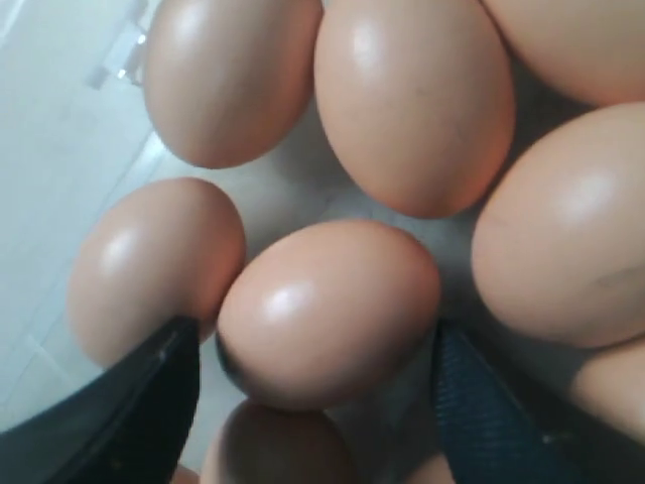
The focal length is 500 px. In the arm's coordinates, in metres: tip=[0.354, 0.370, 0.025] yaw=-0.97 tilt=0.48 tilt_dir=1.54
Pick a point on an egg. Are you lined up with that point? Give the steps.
Egg: at (162, 257)
Spot straight below the gripper: (318, 353)
Gap right in the image ≈ -0.032 m
Gap up in the image ≈ 0.023 m
Image right, in the arm's axes = (cos(yaw), sin(yaw)) = (cos(-0.97), sin(-0.97)) = (0.565, -0.825)
Image up, in the arm's axes = (-sin(yaw), cos(yaw)) = (0.825, 0.565)
Move = gap right · image right + gap up · image up = -0.032 · (0.565, -0.825) + 0.023 · (0.825, 0.565) = (0.001, 0.039) m
Goal = tip + move = (0.354, 0.370) + (0.001, 0.039) = (0.355, 0.409) m
Length of the move = √(0.001² + 0.039²) = 0.039 m
Lined up (within 0.02 m)? 0.039 ≥ 0.02, so no
